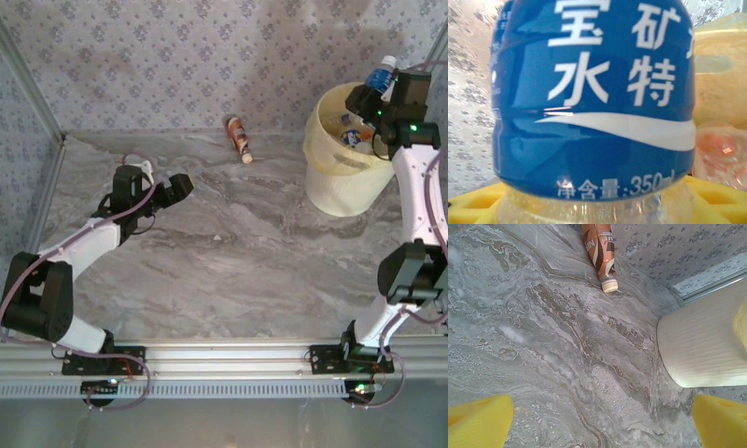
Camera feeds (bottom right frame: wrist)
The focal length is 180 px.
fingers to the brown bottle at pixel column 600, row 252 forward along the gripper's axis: 32.9 centimeters
